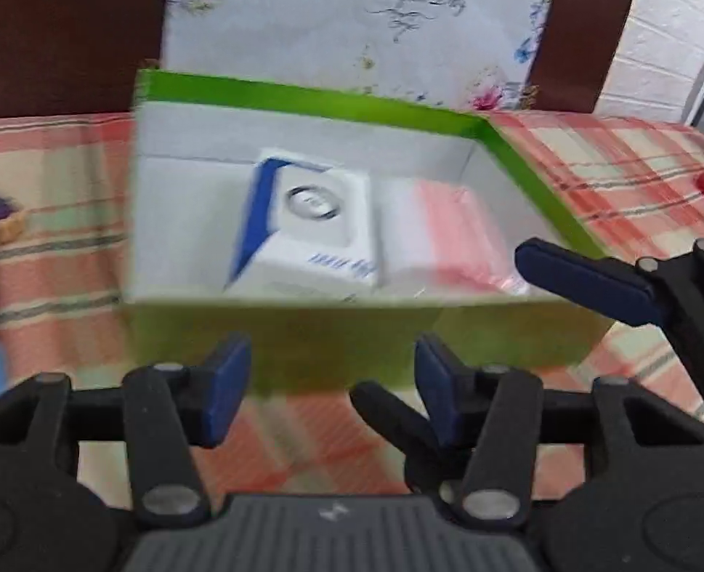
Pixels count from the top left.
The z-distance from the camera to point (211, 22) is 40 cm.
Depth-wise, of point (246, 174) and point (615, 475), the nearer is point (615, 475).
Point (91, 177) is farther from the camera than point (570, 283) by 15 cm.
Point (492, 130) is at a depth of 41 cm.
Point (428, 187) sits 37 cm from the camera.
